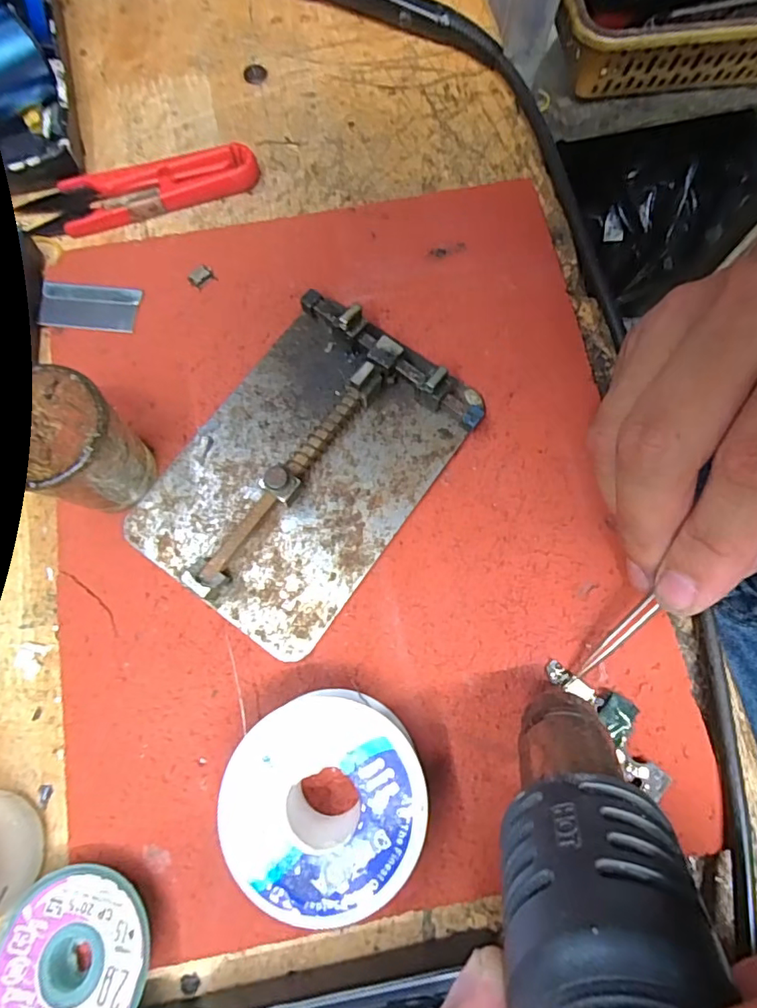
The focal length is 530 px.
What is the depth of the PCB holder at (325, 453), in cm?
18.5
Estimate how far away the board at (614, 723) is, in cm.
17.1
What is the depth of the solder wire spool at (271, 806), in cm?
15.5
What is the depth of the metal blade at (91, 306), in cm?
20.8
